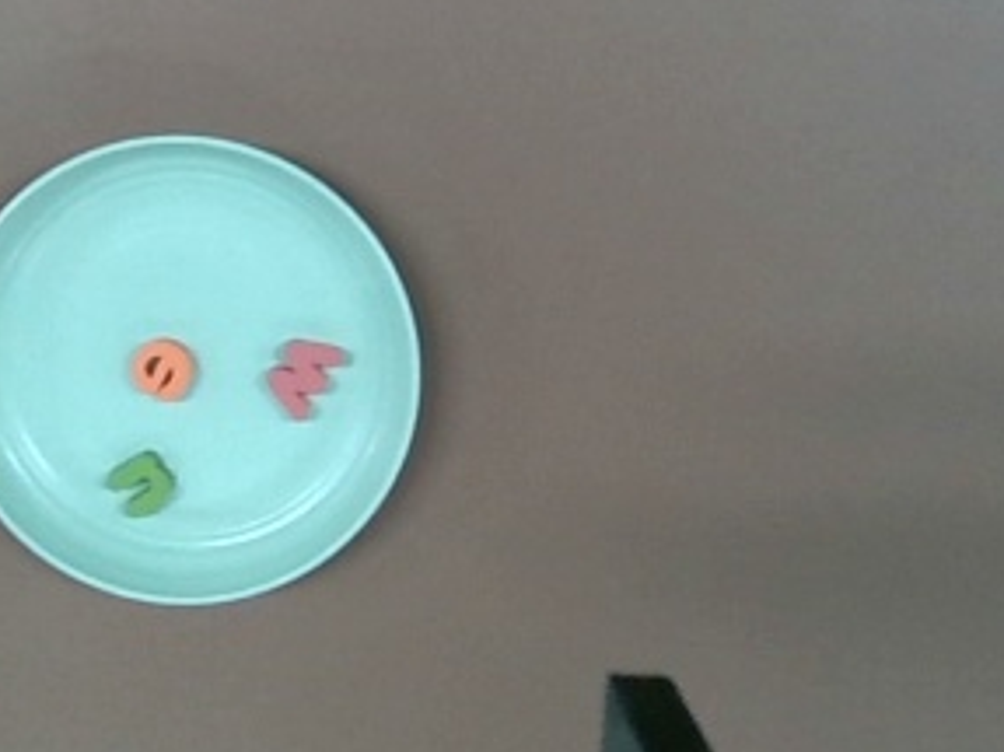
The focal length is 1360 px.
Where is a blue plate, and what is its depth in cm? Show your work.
Position in the image: (201, 243)
Edges: (180, 138), (180, 603)
Apparent size = 603 - 138 = 465 px
Physical size ≈ 19.9 cm
Depth = focal length * physical size / apparent size = 1360 * 19.9 / 465 = 58.2 cm
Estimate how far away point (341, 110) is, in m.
0.565
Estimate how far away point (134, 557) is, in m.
0.583
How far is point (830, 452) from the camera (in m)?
0.567
